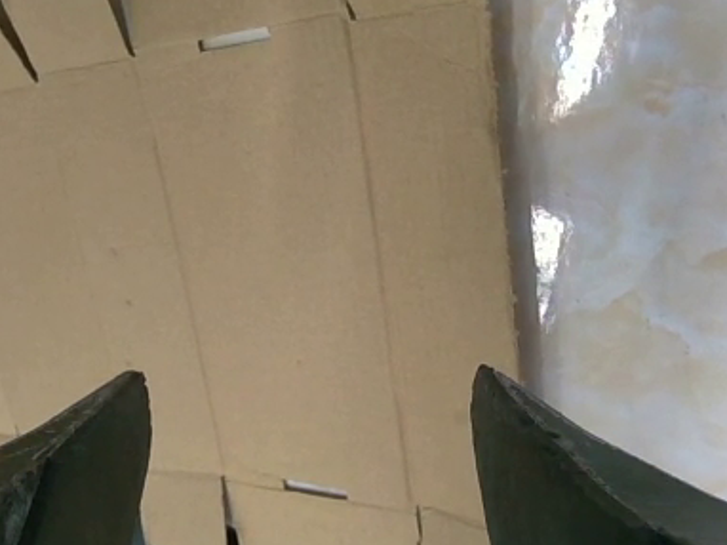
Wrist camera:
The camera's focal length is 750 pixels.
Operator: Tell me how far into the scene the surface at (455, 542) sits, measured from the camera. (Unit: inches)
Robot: It's about 11.0 in away.
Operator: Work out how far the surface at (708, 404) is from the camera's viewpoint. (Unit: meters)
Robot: It's roughly 0.222 m from the lens.
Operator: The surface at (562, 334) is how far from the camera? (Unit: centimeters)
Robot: Its depth is about 23.5 cm.
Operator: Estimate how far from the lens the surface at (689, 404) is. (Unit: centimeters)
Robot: About 22.4 cm.
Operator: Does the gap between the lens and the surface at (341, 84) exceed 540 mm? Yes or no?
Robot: no
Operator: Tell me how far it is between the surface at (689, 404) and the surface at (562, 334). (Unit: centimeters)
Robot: Around 4.2 cm, point to point.
